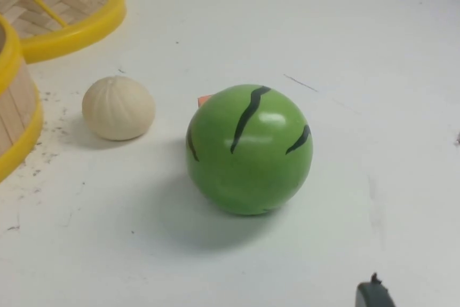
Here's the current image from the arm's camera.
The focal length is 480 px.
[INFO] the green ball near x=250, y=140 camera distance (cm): 26
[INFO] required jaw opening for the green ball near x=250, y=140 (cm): 7
